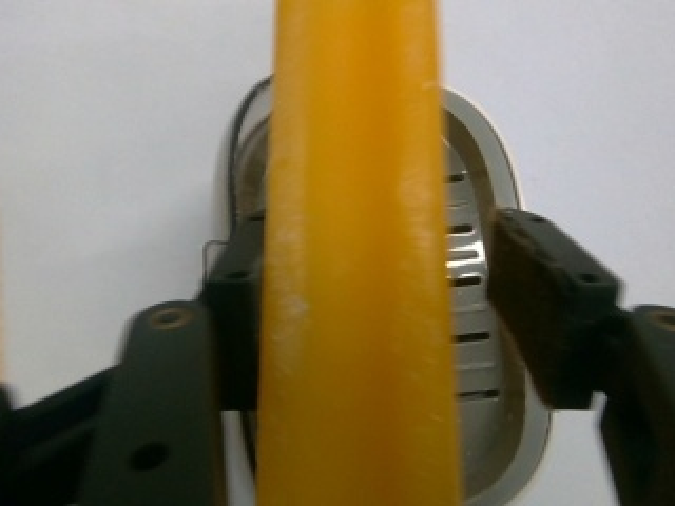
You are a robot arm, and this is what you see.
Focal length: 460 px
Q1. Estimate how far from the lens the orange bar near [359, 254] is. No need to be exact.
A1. Around 0.08 m.

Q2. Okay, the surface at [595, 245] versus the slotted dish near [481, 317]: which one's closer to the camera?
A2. The slotted dish near [481, 317].

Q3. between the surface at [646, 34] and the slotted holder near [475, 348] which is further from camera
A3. The surface at [646, 34].

